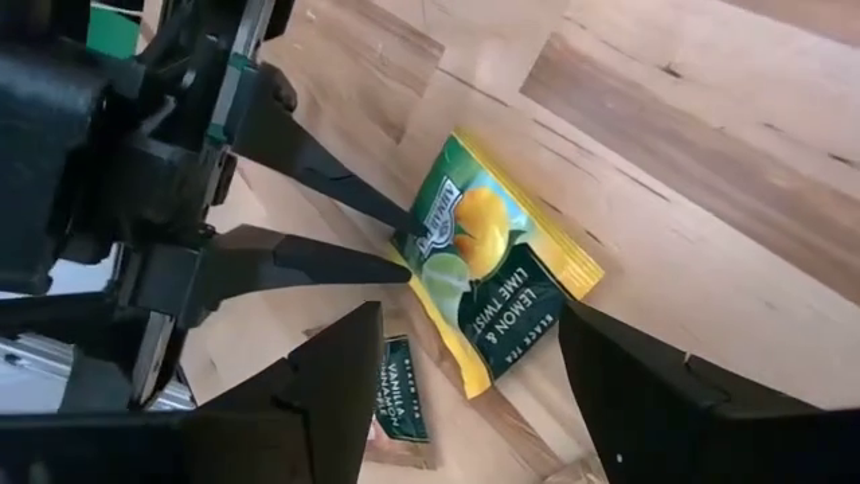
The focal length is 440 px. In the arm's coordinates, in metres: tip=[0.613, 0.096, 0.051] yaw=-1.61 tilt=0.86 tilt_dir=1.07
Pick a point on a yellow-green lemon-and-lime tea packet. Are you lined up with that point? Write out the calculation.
Yellow-green lemon-and-lime tea packet: pixel (497, 281)
Spot straight below the gripper: (565, 298)
Error right in the image ≈ -0.024 m
Error up in the image ≈ 0.003 m
Image right, in the arm's axes = (cos(yaw), sin(yaw)) = (cos(-1.61), sin(-1.61)) = (-0.039, -0.999)
Image up, in the arm's axes = (-sin(yaw), cos(yaw)) = (0.999, -0.039)
Move = error right · image right + error up · image up = -0.024 · (-0.039, -0.999) + 0.003 · (0.999, -0.039) = (0.004, 0.024) m
New position = tip + move = (0.613, 0.096) + (0.004, 0.024) = (0.617, 0.120) m
Distance to move = √(0.004² + 0.024²) = 0.024 m
Lined up (within 0.02 m)? 0.024 ≥ 0.02, so no
